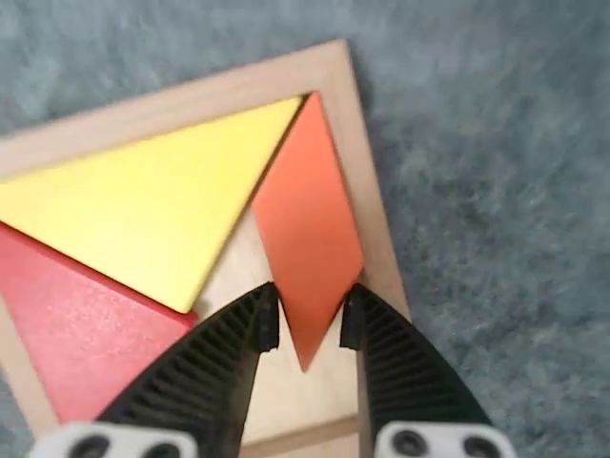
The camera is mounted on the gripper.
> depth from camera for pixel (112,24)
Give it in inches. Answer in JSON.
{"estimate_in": 4.9}
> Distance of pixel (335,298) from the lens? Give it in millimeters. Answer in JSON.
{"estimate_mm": 134}
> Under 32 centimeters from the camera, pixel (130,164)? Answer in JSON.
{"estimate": true}
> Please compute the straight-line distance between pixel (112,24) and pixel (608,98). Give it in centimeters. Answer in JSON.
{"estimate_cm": 14.6}
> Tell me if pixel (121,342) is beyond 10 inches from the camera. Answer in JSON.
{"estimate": false}
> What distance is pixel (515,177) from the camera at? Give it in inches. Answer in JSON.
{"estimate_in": 5.2}
